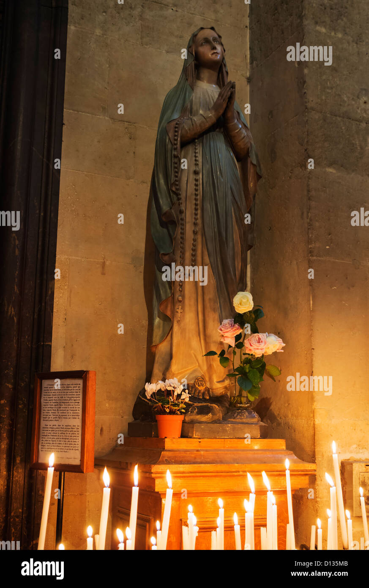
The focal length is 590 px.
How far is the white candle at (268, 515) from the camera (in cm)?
163.0
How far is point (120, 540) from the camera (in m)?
1.622
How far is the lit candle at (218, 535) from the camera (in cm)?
162.7
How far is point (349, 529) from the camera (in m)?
1.766
